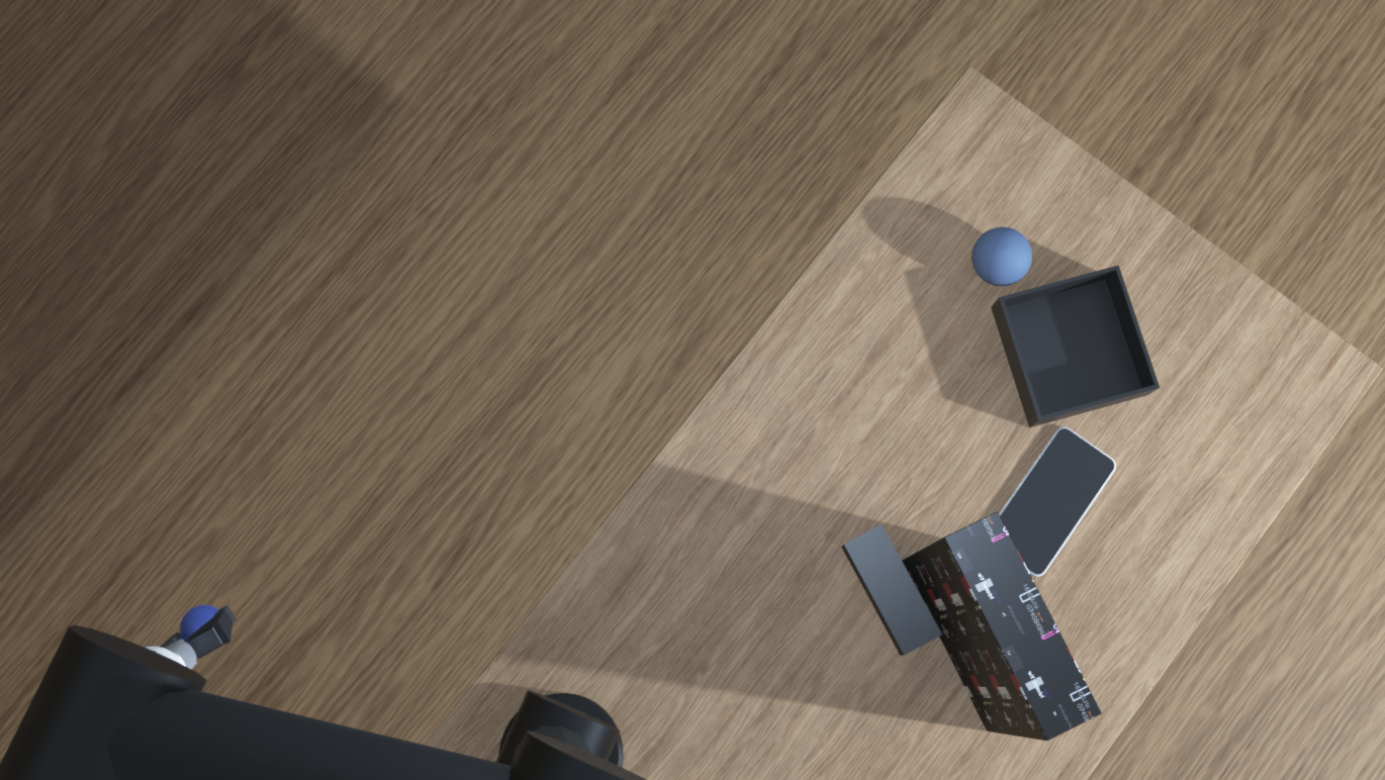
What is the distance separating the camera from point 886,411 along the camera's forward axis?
1.74m

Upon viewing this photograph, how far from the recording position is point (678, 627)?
1.70 metres

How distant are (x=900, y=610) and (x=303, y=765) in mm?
830

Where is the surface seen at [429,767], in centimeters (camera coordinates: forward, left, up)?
(98.2, 16.7, -24.0)

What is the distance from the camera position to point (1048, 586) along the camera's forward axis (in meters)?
1.71

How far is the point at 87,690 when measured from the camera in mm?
1018

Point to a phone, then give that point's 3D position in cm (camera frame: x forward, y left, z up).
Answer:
(1055, 497), at (171.6, -40.2, -11.9)

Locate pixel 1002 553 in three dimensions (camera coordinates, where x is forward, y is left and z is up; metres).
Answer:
(1.429, -0.287, -0.151)

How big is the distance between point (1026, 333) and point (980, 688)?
0.41m

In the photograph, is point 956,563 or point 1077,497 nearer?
point 956,563

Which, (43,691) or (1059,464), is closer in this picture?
(43,691)

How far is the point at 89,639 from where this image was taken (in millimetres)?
1033

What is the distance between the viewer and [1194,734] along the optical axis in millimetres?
2589

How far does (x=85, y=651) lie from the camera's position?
1.03 metres

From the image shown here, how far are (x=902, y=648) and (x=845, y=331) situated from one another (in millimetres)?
362

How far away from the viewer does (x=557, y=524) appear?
2.65 metres

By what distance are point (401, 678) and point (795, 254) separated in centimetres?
99.7

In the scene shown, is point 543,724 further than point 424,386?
No

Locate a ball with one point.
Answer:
(1001, 256)
